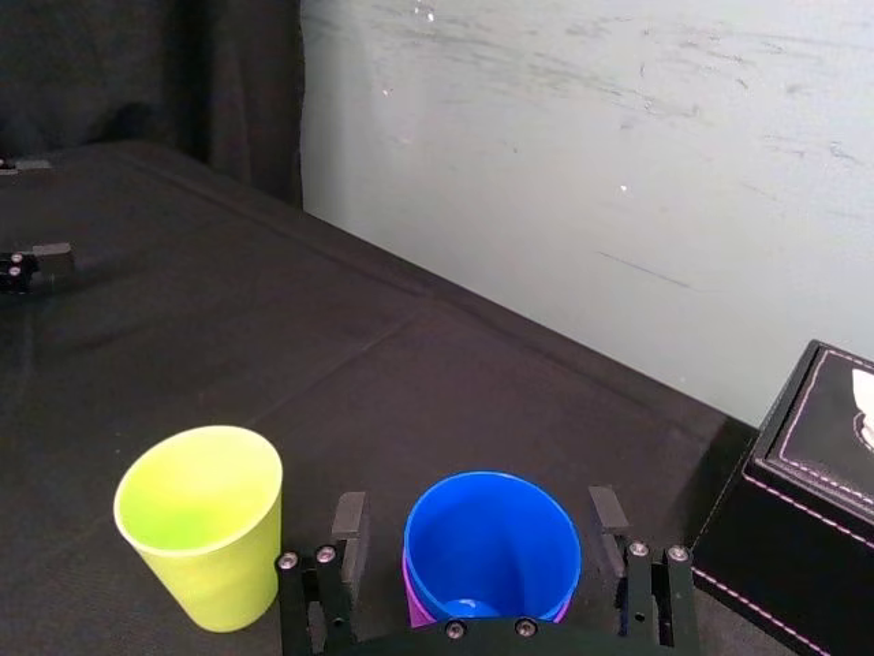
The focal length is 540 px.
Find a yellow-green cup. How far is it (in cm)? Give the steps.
Pixel: (195, 506)
Opposite edges: (193, 620), (200, 428)
Size in the image = √((200 - 193)² + (620 - 428)²) = 192 px
Physical size ≈ 8.6 cm
Depth = focal length × physical size / size in the image = 540 × 8.6 / 192 = 24.2 cm
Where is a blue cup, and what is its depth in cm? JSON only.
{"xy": [493, 550], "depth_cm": 24.9}
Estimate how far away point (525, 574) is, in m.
0.241
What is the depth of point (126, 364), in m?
0.391
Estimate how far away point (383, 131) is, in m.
0.849
